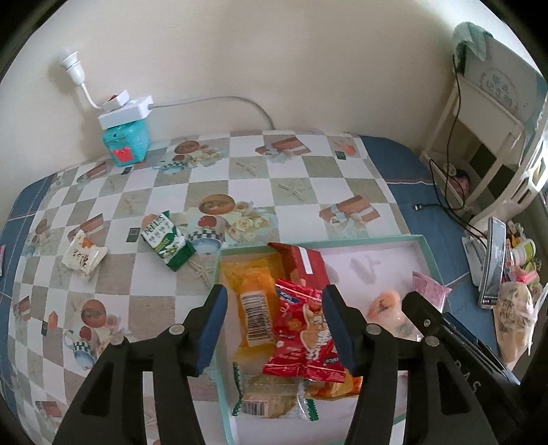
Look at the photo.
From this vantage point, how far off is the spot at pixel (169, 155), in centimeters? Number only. 35.8
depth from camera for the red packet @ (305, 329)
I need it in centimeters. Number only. 14.9
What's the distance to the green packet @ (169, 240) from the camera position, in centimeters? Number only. 23.2
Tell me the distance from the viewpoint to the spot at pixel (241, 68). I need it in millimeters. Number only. 296
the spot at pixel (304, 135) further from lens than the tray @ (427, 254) Yes
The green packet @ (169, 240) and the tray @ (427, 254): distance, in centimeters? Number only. 35.4
